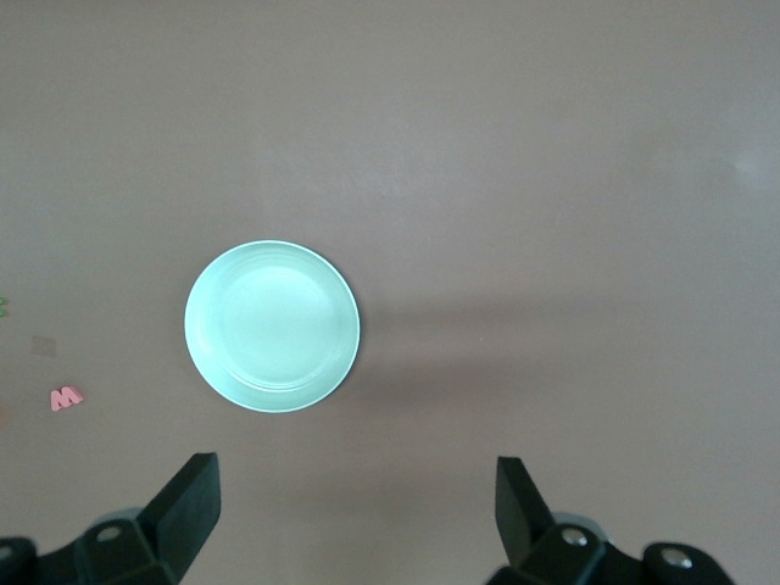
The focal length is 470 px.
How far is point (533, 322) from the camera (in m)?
0.551
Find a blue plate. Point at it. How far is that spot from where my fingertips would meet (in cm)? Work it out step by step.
Where the fingertips would meet: at (361, 466), depth: about 16.4 cm
Blue plate: at (272, 319), depth: about 55.3 cm
Forward = object depth - fingertip depth = 55.3 - 16.4 = 38.9 cm
Right of the fingertips: about -13.1 cm
Down from the fingertips: about -3.0 cm
Total distance = sqrt(forward^2 + right^2 + down^2) = sqrt(38.9^2 + (-13.1)^2 + (-3.0)^2) = 41.2 cm
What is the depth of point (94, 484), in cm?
58.7
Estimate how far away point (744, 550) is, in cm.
57.6
